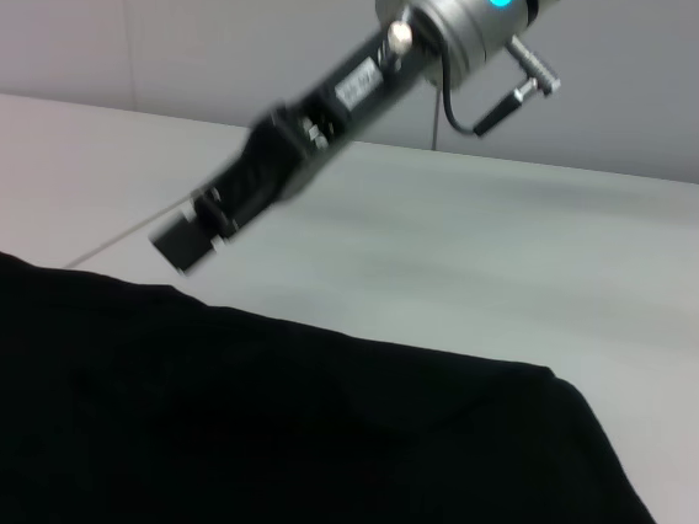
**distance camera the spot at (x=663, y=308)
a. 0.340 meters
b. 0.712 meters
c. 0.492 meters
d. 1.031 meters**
c

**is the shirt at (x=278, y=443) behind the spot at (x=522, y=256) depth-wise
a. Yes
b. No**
b

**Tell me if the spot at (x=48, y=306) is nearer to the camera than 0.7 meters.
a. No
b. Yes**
b

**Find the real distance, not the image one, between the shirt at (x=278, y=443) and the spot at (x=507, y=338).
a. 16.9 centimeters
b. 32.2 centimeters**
a

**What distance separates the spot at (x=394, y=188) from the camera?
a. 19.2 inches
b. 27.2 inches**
b

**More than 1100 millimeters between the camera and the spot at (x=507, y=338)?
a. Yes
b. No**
b

